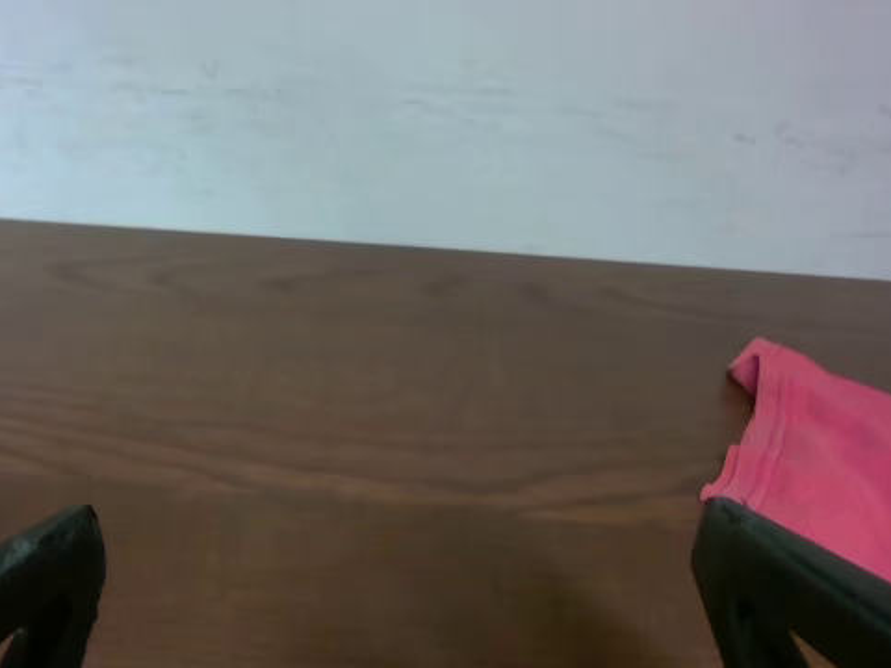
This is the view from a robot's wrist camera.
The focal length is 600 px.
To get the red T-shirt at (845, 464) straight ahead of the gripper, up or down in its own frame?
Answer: down
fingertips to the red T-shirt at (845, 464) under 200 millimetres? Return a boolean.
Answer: false
